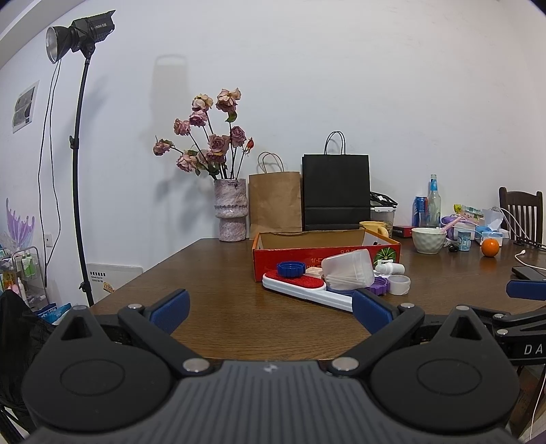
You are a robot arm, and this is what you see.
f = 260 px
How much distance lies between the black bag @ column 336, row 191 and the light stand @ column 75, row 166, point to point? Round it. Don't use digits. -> One hundred one centimetres
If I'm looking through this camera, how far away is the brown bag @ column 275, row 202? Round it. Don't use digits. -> Ninety-seven centimetres
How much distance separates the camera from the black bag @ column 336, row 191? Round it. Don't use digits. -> Ninety-one centimetres
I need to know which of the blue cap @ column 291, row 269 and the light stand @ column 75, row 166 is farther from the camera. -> The light stand
